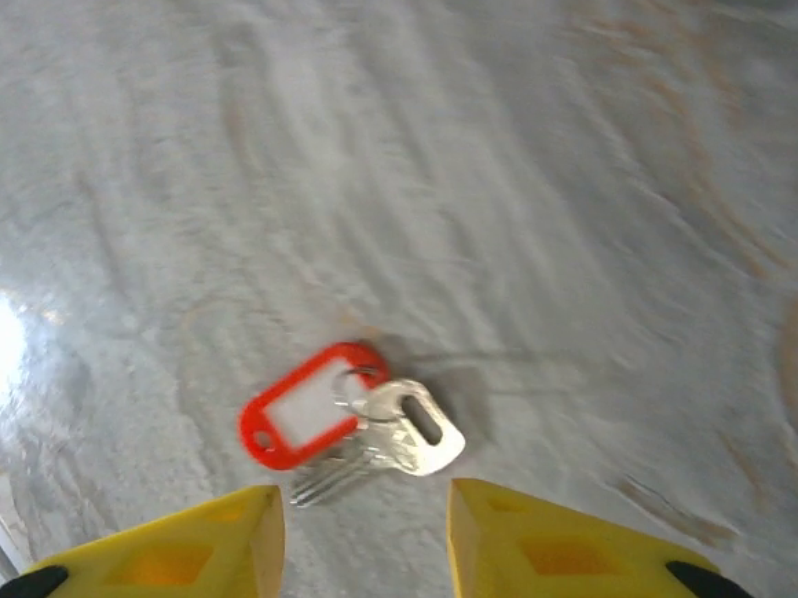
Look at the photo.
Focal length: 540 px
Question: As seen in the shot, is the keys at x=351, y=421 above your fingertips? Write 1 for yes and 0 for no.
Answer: 1

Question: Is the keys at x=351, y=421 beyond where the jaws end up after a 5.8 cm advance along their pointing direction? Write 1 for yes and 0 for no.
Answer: 0

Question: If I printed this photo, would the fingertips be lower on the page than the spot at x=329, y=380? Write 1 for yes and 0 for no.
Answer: 1

